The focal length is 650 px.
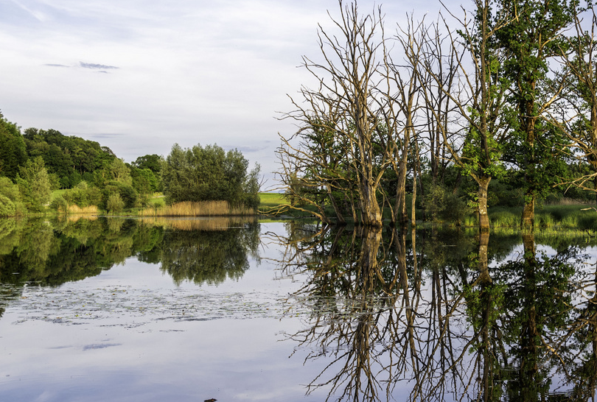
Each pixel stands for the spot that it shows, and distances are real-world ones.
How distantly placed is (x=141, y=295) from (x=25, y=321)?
3.00 m

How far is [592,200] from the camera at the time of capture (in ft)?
174

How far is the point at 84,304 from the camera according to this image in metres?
12.0

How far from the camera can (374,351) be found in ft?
26.0

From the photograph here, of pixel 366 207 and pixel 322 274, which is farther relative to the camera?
pixel 366 207

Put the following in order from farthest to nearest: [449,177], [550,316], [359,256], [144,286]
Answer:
[449,177] → [359,256] → [144,286] → [550,316]

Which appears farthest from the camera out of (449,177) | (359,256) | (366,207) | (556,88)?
(449,177)

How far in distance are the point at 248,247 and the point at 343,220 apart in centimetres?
1983

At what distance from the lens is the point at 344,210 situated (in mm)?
45730

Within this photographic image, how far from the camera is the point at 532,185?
1089 inches

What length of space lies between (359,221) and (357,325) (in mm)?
34123

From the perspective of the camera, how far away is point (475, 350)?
24.9ft

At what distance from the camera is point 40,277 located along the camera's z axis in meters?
16.1

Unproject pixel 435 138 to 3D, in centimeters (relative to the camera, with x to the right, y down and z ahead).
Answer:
(829, -373, 3890)

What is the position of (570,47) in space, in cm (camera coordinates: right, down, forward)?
(1196, -670, 2833)

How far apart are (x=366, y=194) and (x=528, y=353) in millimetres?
28266

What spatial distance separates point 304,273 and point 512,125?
1531 cm

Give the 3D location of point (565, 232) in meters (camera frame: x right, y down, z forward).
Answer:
(12.38, 1.46, 29.26)

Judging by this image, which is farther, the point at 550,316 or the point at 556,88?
the point at 556,88

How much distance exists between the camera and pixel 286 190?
39.7 metres

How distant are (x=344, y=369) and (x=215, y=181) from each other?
2267 inches

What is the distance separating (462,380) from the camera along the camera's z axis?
21.1ft

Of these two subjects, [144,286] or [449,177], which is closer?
[144,286]
